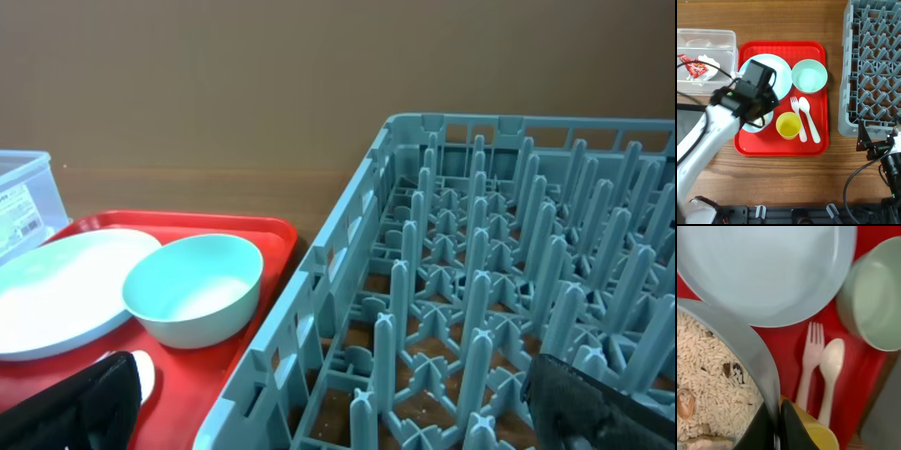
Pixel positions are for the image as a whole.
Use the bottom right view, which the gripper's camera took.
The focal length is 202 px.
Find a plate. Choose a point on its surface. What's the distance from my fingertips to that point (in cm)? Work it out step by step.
Where the fingertips would meet: pixel (776, 409), depth: about 9.5 cm
Plate: pixel (753, 269), depth: about 20.2 cm
Forward = object depth - fingertip depth = 20.2 - 9.5 = 10.7 cm
Right of the fingertips: about -2.4 cm
Down from the fingertips: about -10.3 cm
Straight-line distance = sqrt(forward^2 + right^2 + down^2) = sqrt(10.7^2 + (-2.4)^2 + (-10.3)^2) = 15.0 cm
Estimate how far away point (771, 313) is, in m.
0.211
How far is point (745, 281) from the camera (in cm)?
20.1
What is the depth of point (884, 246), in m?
0.210
